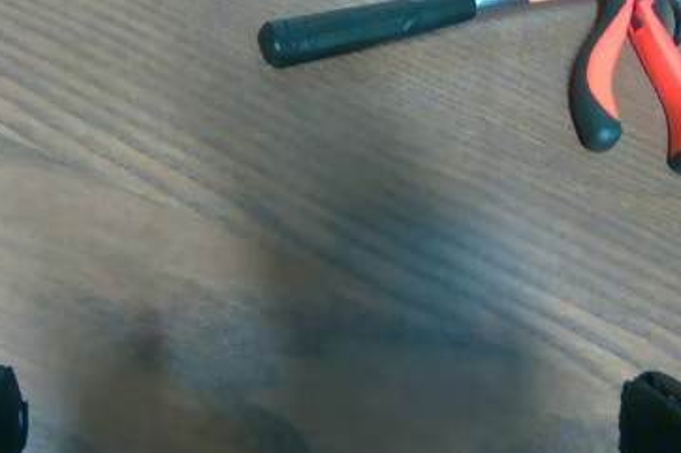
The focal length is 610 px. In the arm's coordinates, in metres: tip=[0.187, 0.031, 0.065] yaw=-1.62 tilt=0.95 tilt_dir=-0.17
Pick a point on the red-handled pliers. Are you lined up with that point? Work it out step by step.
Red-handled pliers: pixel (627, 8)
Going straight down, the gripper lands at: (269, 445)
Gap right in the picture ≈ 0.134 m
Gap up in the picture ≈ 0.165 m
Picture right, in the arm's axes = (cos(yaw), sin(yaw)) = (cos(-1.62), sin(-1.62)) = (-0.049, -0.999)
Picture up, in the arm's axes = (-sin(yaw), cos(yaw)) = (0.999, -0.049)
Move = gap right × picture right + gap up × picture up = 0.134 × (-0.049, -0.999) + 0.165 × (0.999, -0.049) = (0.158, -0.142) m
New position = tip + move = (0.187, 0.031) + (0.158, -0.142) = (0.345, -0.111) m
Length of the move = √(0.158² + (-0.142)²) = 0.212 m
Lined up (within 0.02 m)? 0.212 ≥ 0.02, so no
